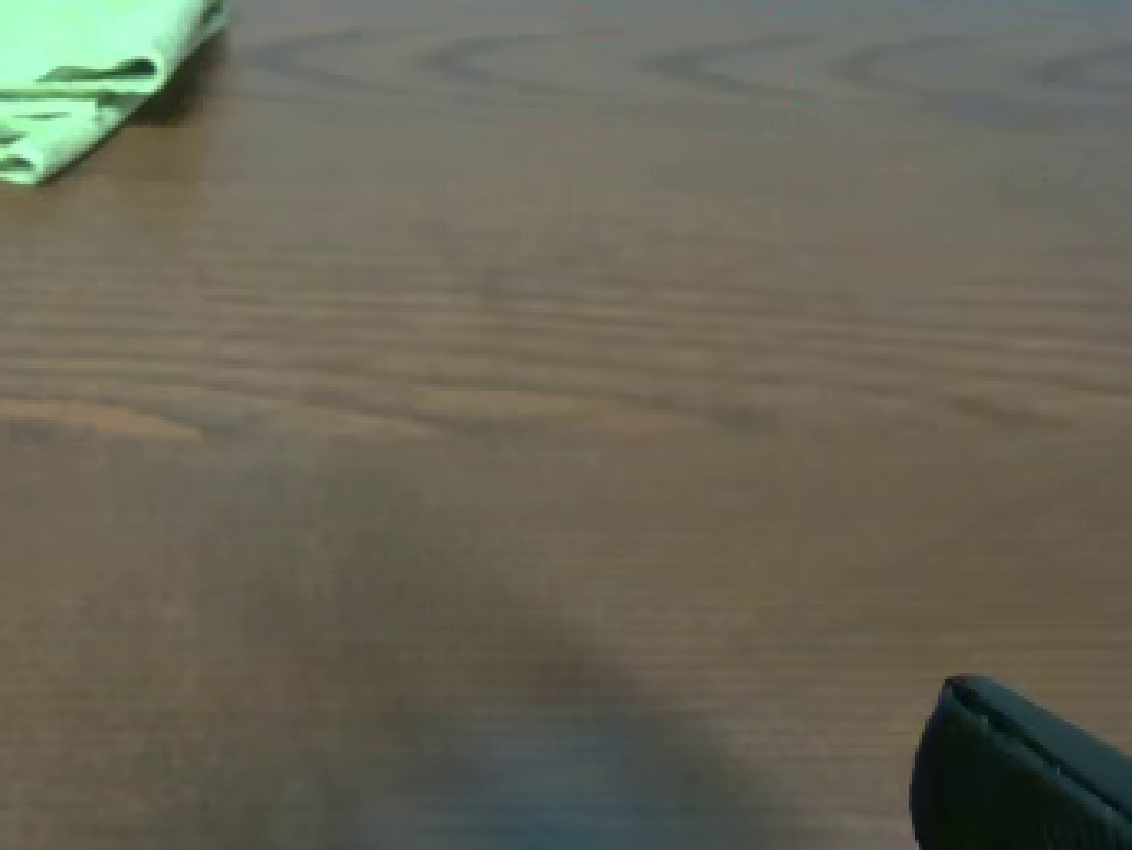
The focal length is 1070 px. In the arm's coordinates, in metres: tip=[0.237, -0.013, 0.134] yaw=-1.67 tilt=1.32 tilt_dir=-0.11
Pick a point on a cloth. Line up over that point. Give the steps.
Cloth: at (60, 34)
Spot straight below the gripper: below the picture
Offset right in the picture ≈ -0.150 m
Offset up in the picture ≈ 0.382 m
Picture right, in the arm's axes = (cos(yaw), sin(yaw)) = (cos(-1.67), sin(-1.67)) = (-0.099, -0.995)
Picture up, in the arm's axes = (-sin(yaw), cos(yaw)) = (0.995, -0.099)
Move = offset right × picture right + offset up × picture up = -0.150 × (-0.099, -0.995) + 0.382 × (0.995, -0.099) = (0.395, 0.111) m
Target = tip + move = (0.237, -0.013) + (0.395, 0.111) = (0.632, 0.098) m
Distance to move = √(0.395² + 0.111²) = 0.410 m
Lined up before moving (within 0.02 m)? 0.410 ≥ 0.02, so no
